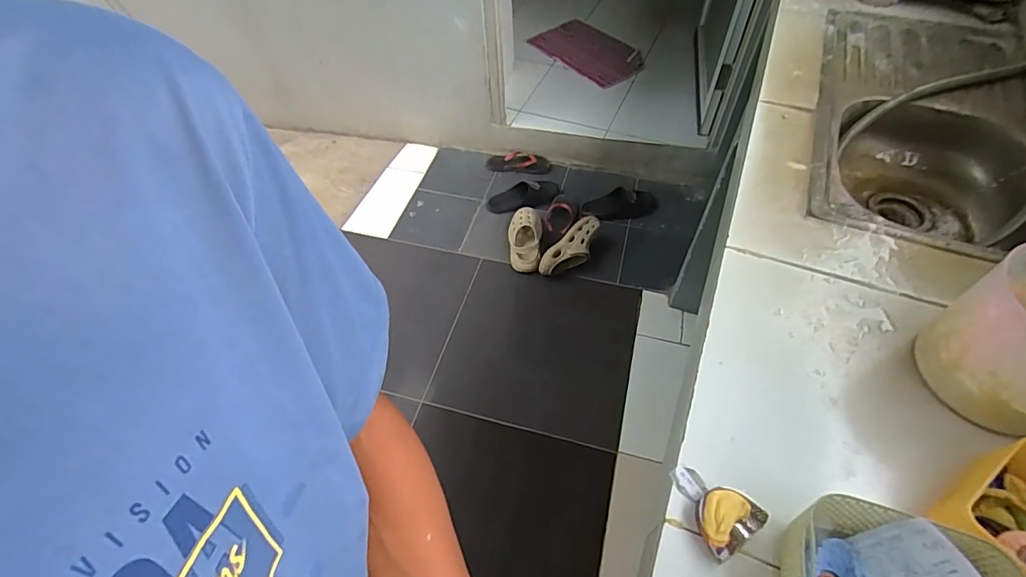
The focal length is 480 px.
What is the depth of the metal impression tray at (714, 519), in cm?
49.3
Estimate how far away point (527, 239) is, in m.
1.780
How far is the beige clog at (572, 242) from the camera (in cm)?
173.6
